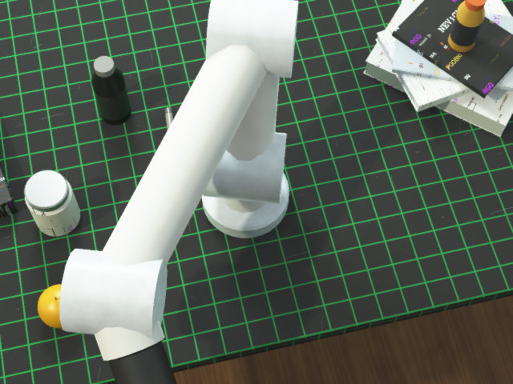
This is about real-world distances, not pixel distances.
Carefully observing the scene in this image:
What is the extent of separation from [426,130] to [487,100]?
10.9cm

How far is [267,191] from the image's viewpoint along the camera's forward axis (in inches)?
50.25

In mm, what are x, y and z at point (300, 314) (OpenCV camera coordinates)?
(65, 180, 1333)

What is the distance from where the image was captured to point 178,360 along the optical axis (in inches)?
51.22

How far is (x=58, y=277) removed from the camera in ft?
4.452

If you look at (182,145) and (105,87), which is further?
(105,87)

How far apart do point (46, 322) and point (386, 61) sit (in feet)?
2.232

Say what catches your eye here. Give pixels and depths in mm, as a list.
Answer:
- bottle (466, 25): 1393 mm

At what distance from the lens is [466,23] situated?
4.564 ft

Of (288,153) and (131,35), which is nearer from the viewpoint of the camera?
(288,153)

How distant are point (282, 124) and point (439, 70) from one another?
26.5 cm

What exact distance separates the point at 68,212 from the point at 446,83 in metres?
0.625

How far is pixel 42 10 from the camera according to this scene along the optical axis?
5.176ft

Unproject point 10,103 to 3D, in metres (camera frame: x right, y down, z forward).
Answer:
(-0.405, -0.145, 1.493)

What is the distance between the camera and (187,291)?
134.8 cm

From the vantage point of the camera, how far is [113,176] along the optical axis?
143.3 centimetres

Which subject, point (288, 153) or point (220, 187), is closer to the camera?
point (220, 187)

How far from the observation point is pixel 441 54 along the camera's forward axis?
4.764ft
